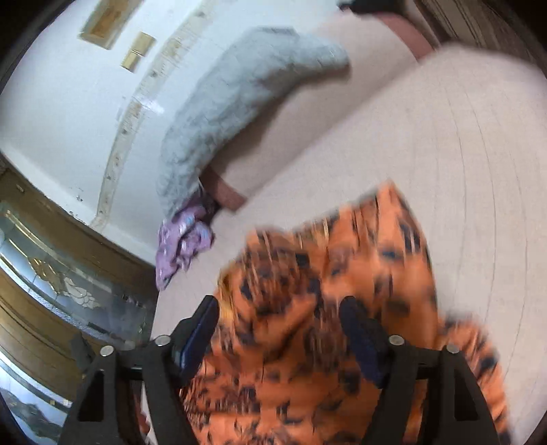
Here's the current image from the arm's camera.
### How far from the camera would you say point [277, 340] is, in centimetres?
18

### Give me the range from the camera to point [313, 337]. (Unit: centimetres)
16

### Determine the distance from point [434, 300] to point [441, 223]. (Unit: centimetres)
8

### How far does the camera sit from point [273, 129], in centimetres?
42

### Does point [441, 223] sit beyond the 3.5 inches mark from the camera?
Yes.

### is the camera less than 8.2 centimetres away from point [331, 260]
No.

